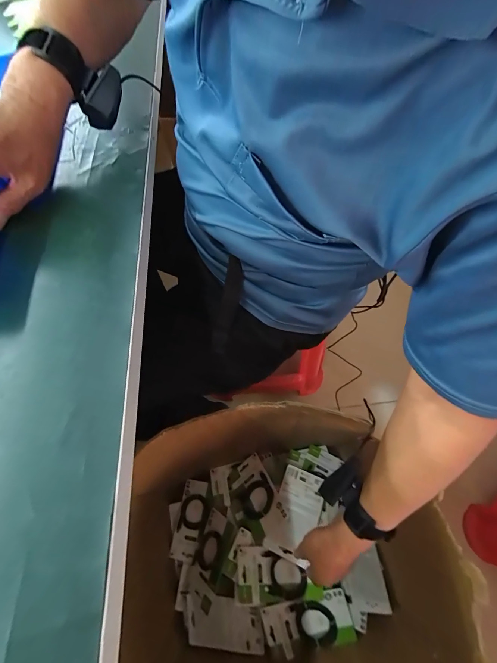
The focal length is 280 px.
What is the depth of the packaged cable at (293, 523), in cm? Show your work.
Edges: (303, 470), (282, 557)
Physical span ≈ 20.8 cm
Span in the image = √((303 - 282)² + (557 - 470)²) = 89 px
Depth = focal length × physical span / span in the image = 280 × 20.8 / 89 = 65.4 cm
